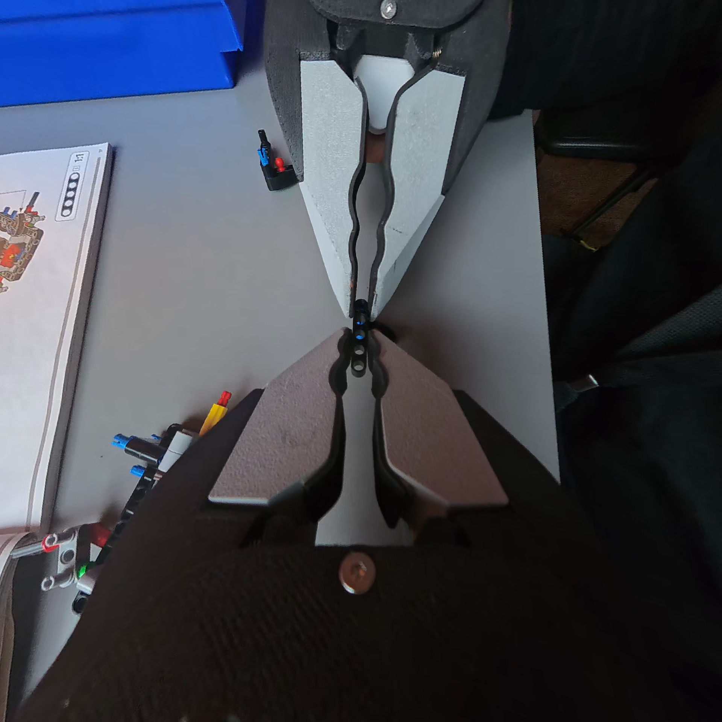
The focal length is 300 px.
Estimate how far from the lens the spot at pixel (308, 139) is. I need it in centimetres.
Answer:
12 centimetres
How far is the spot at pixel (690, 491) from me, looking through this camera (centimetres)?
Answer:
14 centimetres
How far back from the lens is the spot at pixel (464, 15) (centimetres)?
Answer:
11 centimetres
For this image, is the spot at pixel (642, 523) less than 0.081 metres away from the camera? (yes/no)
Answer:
no
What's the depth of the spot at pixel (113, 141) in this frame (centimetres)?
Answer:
23 centimetres
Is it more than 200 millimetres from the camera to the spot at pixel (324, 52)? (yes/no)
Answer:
no
